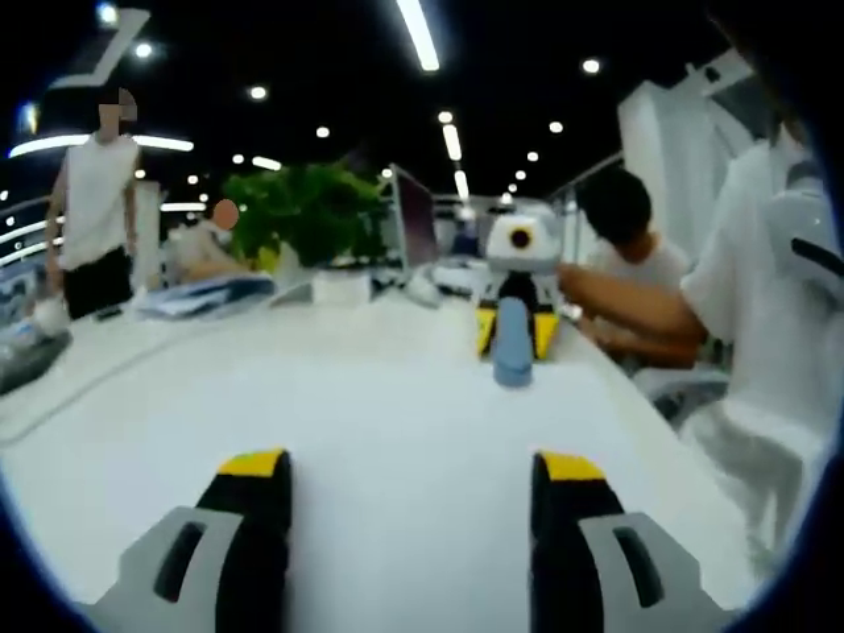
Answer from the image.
Prompt: Edge to edge, how wide is the blue punch located at 514,343 (meters)? Number only.
Response: 0.029

Prompt: Is the blue punch located at 514,343 nearer the camera than the plant located at 321,210, or is it the reverse?
Response: blue punch

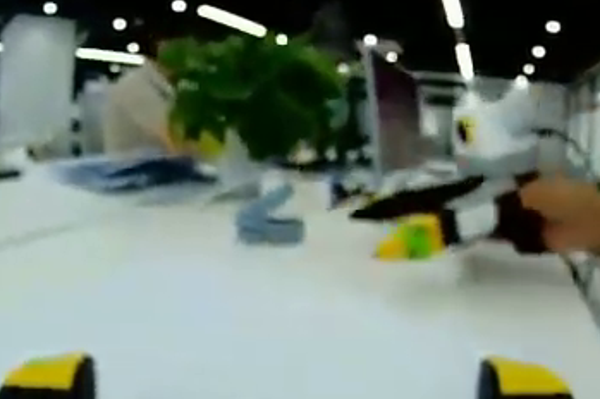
Prompt: Edge to edge, how wide is the plant located at 269,92 (meters)? Number only.
Response: 0.261

